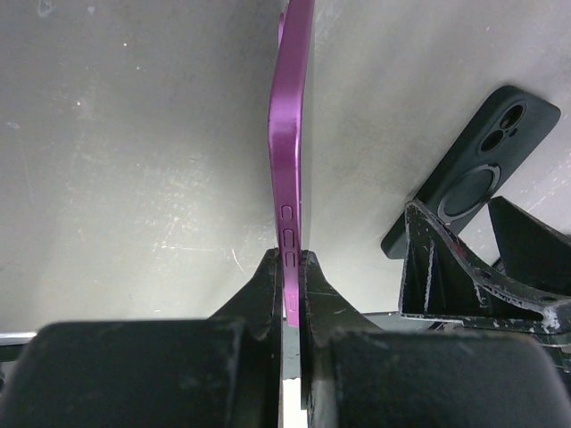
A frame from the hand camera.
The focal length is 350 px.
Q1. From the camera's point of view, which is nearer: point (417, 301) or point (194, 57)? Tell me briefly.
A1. Pretty sure it's point (194, 57).

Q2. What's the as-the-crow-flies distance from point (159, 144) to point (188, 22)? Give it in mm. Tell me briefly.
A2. approx 52 millimeters

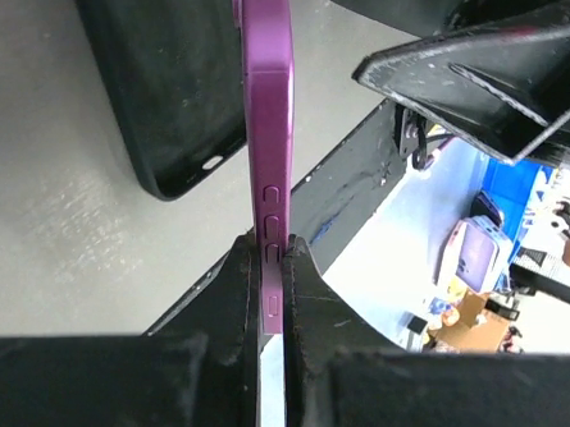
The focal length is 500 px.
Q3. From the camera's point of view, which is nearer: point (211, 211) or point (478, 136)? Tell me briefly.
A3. Pretty sure it's point (478, 136).

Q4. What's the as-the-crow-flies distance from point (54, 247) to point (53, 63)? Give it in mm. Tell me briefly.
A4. approx 72 millimeters

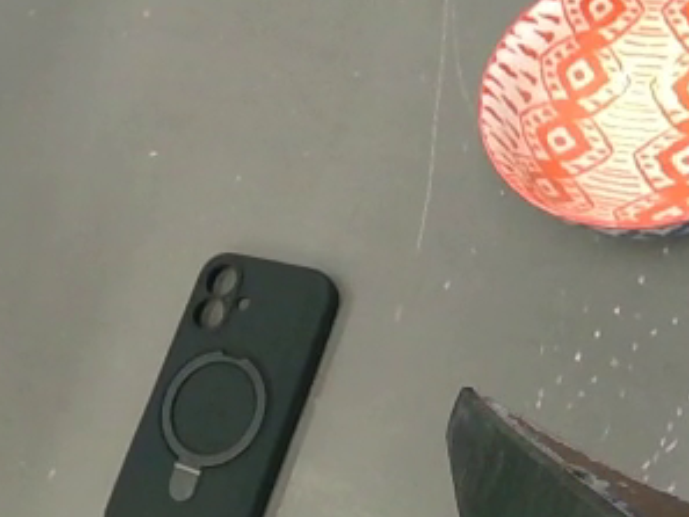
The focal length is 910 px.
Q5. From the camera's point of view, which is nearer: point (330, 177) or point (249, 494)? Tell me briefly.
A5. Pretty sure it's point (249, 494).

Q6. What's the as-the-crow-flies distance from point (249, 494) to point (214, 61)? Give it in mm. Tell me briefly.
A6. approx 253 millimeters

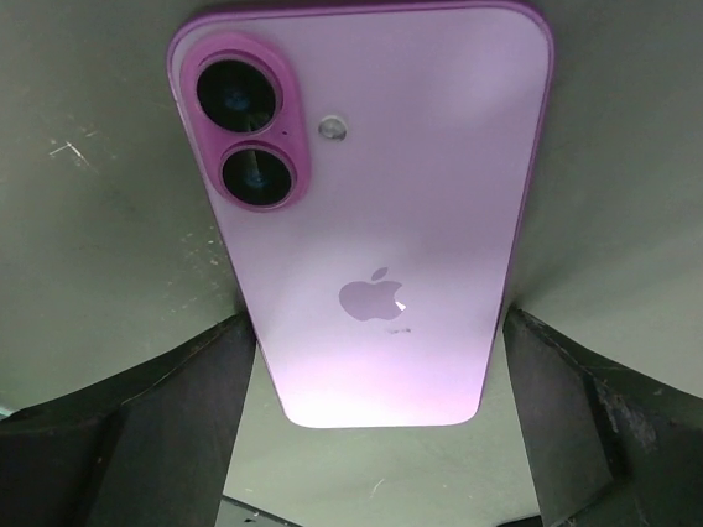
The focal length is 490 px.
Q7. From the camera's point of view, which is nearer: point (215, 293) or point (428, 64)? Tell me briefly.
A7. Pretty sure it's point (428, 64).

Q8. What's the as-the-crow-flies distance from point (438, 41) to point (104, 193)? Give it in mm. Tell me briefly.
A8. approx 84 millimeters

